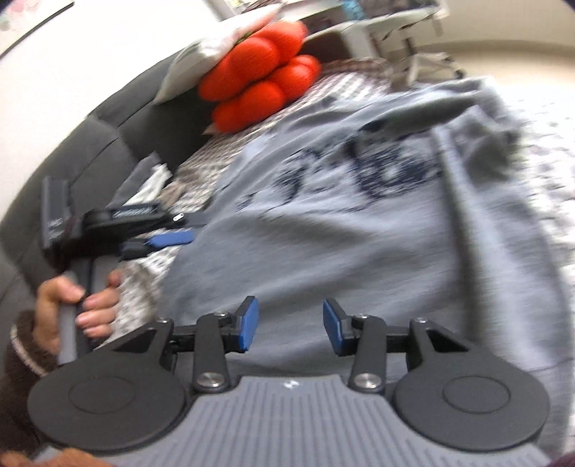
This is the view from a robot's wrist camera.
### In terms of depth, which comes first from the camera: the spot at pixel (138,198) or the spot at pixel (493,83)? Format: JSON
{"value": "spot at pixel (493,83)"}

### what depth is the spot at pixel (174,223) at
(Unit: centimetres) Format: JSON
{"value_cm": 25.2}

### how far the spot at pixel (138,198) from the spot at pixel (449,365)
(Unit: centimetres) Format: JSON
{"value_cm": 65.9}

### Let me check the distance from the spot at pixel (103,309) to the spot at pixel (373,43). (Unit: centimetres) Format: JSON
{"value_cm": 221.8}

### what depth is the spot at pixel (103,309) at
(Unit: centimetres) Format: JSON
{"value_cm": 20.5}

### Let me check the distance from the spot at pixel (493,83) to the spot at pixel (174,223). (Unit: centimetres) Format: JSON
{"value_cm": 39.2}

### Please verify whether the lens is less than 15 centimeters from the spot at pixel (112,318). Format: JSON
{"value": false}

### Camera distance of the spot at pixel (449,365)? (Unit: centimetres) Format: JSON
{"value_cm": 5.5}

